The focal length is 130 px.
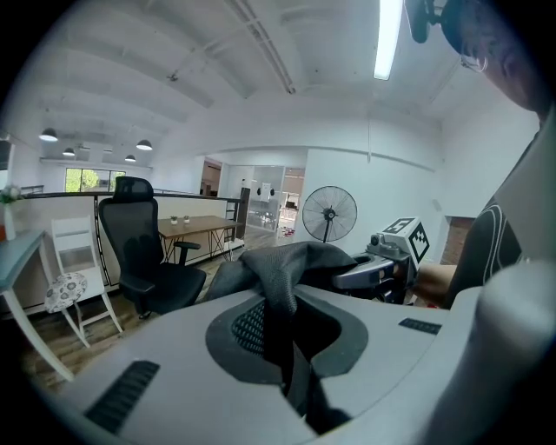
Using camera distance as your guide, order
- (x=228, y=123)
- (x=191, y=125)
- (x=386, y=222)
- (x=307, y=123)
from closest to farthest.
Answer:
(x=386, y=222)
(x=307, y=123)
(x=228, y=123)
(x=191, y=125)

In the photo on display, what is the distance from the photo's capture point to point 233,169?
4.896 meters

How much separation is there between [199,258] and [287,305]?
2.106m

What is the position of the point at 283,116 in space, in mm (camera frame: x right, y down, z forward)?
(98, -2088, 2205)

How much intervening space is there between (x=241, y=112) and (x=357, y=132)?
2.626 meters

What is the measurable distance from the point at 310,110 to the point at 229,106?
7.211ft

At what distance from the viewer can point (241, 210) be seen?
2770mm

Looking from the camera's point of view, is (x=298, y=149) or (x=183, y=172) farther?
(x=183, y=172)

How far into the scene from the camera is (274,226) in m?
4.621

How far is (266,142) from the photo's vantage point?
7.851 feet

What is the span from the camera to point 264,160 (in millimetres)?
4050

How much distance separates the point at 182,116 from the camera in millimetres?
2936

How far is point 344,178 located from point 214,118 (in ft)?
12.168

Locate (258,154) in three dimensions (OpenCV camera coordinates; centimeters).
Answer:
(-60.6, -201.9, 365.1)

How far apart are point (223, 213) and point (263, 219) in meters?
2.645

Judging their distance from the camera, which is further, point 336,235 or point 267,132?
point 267,132

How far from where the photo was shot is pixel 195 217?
5.183 feet

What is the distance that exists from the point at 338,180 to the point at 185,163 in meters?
4.474

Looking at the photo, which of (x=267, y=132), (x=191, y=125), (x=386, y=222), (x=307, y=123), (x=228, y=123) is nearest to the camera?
(x=386, y=222)

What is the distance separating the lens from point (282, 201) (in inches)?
180.42

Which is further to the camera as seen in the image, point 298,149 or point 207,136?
point 207,136

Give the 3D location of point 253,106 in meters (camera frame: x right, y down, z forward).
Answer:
(-0.588, -2.664, 2.428)

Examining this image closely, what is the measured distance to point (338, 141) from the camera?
6.167ft
